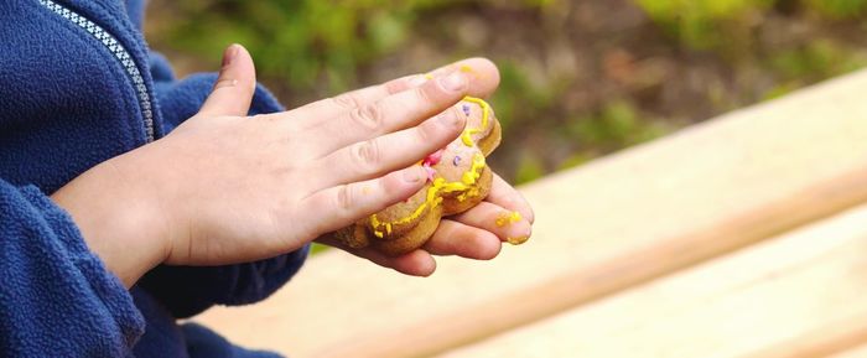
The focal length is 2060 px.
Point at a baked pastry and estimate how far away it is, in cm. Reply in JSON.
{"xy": [439, 191], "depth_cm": 71.1}
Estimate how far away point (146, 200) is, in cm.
67.4
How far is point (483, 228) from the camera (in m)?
0.709
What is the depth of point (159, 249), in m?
0.675
